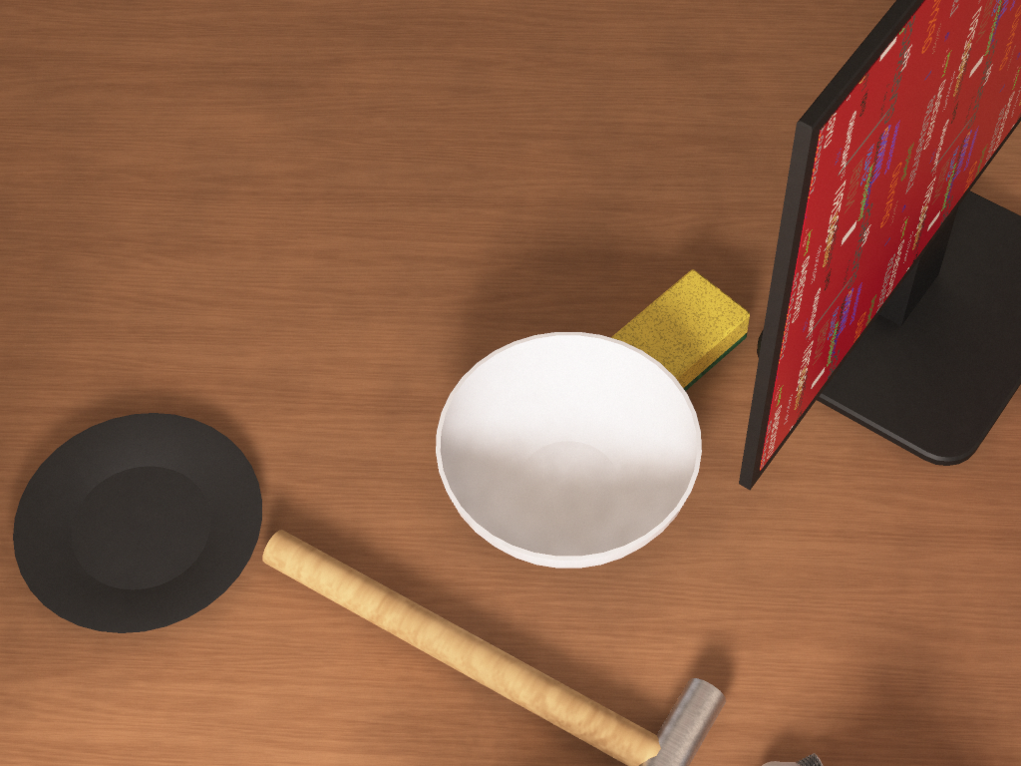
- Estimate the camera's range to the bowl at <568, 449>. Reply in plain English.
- Around 1.26 metres.
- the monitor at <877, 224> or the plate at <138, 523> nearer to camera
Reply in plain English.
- It's the monitor.
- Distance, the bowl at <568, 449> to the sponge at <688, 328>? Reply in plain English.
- Around 0.12 metres.
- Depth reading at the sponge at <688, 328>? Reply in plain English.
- The sponge at <688, 328> sits about 1.28 metres away.
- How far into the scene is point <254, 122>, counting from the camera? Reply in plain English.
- Looks like 1.43 metres.
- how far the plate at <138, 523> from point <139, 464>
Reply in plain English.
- About 0.05 metres apart.
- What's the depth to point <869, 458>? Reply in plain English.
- Point <869, 458> sits about 1.26 metres away.
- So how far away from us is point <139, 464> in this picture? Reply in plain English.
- I'd estimate 1.26 metres.
